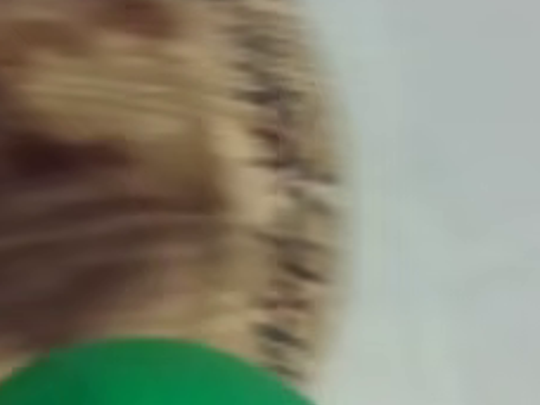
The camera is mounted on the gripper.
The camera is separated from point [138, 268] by 313 millimeters.
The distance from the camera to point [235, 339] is 324 millimeters.
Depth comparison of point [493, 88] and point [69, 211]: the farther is point [493, 88].
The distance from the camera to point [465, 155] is 367 millimeters.
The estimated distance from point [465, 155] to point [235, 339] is 122 millimeters.
